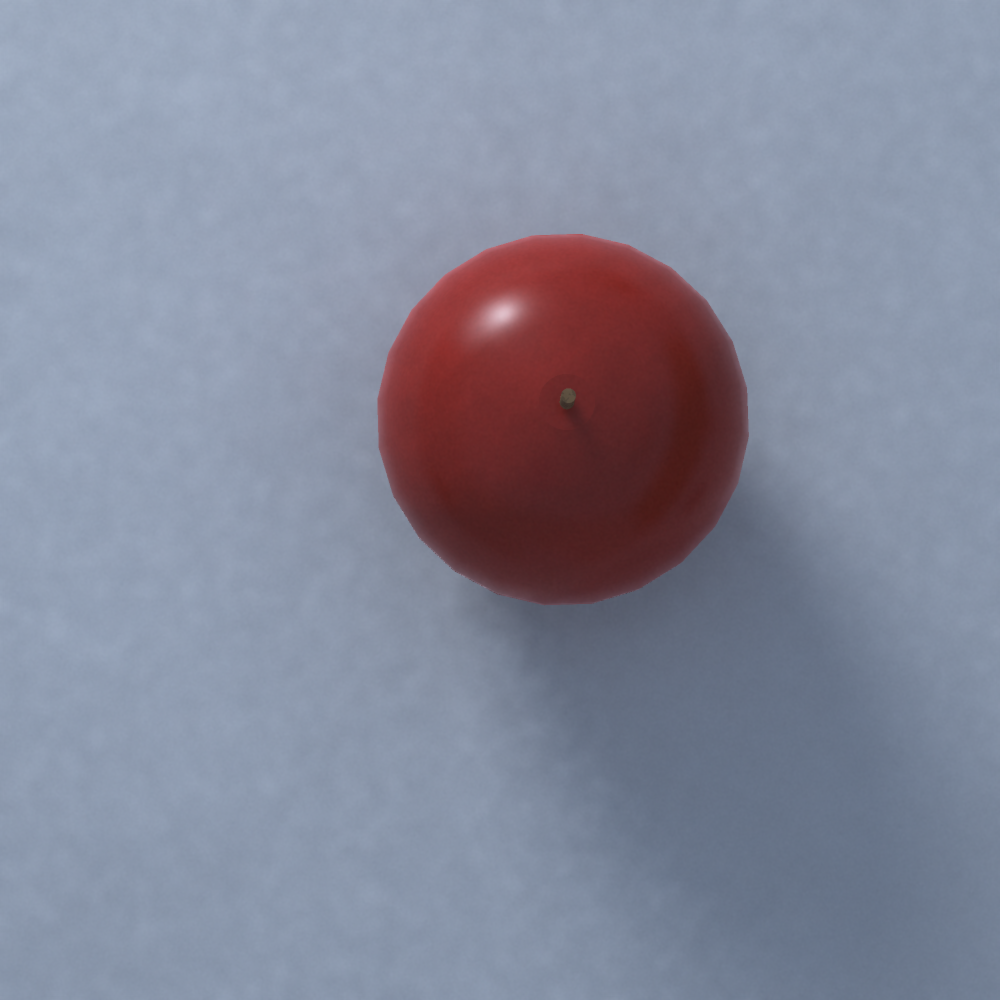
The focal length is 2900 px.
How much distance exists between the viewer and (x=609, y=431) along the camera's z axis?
49.8cm

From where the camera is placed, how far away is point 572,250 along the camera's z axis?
513 mm

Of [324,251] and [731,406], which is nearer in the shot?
[731,406]

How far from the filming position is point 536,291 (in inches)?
19.85

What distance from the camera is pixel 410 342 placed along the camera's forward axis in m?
0.514

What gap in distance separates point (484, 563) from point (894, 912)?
4.37 inches

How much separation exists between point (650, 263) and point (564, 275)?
0.019 metres

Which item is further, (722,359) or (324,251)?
(324,251)

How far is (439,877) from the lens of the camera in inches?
21.79

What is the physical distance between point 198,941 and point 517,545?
10.8cm

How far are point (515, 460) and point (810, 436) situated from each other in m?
0.084

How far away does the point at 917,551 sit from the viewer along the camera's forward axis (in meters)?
0.558

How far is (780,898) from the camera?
0.553 m

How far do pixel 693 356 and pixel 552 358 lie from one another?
26 mm

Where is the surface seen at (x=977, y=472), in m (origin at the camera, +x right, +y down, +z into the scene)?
(0.092, -0.005, 0.559)

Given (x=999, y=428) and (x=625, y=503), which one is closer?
(x=625, y=503)

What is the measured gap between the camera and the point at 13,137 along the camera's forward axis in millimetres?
563

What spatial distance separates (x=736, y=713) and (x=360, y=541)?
7.9 cm

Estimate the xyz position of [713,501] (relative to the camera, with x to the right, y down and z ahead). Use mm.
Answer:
(38, 0, 514)

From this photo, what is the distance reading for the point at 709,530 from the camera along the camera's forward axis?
52.2cm

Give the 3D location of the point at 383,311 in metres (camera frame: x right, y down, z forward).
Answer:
(-0.023, -0.036, 0.561)
